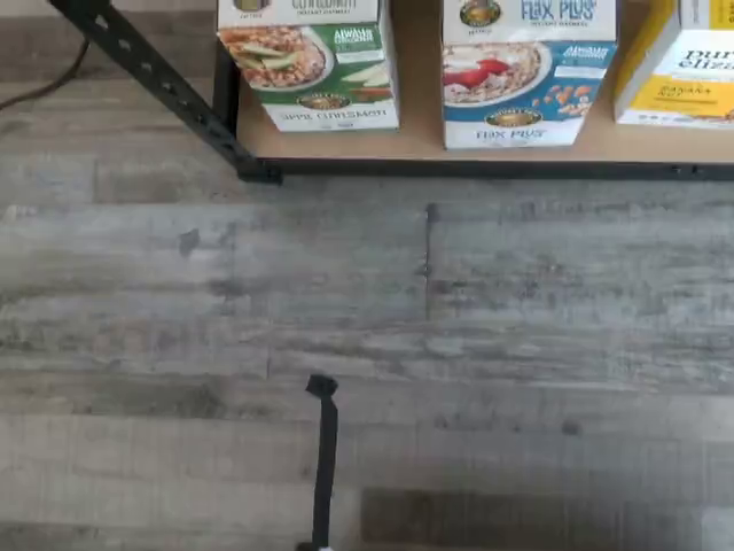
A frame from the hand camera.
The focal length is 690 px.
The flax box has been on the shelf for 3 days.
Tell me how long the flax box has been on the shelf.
The flax box has been on the shelf for 3 days.

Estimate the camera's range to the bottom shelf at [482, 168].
0.736 metres from the camera.

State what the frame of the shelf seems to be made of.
The shelf frame seems to be made of dark metal.

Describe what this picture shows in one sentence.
Boxes of packaged food sit on a low shelf with a dark metal frame, above a greyish wood-look floor with a strip of black tape on it.

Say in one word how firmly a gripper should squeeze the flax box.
Gently

